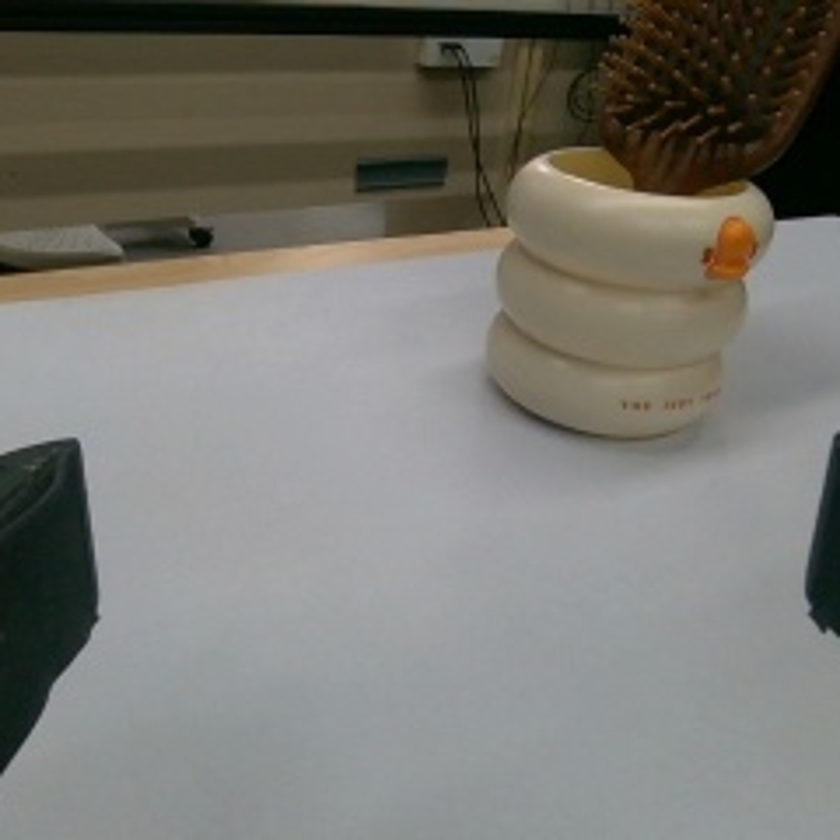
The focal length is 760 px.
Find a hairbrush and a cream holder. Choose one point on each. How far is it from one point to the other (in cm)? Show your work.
Hairbrush: pixel (719, 61), depth ≈ 28.7 cm
Cream holder: pixel (624, 260), depth ≈ 27.2 cm
Difference across the image ≈ 8.9 cm
Depth difference = 28.7 − 27.2 = 1.5 cm
Straight-line distance = √(difference across the image² + depth difference²) = √(8.9² + 1.5²) = 9.0 cm
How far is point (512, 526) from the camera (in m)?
0.264
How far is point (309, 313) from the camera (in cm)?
40.9
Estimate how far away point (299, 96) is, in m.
1.416
